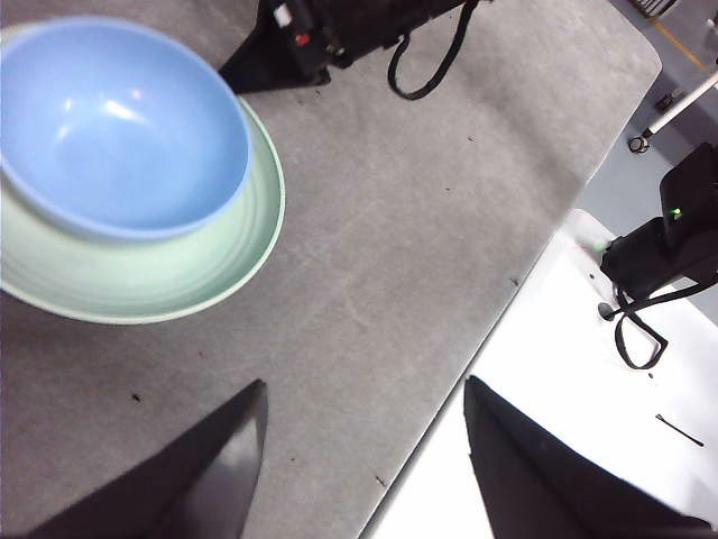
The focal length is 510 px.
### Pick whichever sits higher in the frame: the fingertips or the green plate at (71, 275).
The green plate at (71, 275).

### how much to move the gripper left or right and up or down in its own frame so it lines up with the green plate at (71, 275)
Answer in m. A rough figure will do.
Left: 0.16 metres, then down: 0.03 metres.

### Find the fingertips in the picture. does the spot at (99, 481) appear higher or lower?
Lower.

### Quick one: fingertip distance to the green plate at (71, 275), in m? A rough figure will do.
0.22 metres.

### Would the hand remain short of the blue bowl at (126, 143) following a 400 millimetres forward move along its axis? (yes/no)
No.

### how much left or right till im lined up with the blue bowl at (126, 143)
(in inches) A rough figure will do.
Left: 6 inches.

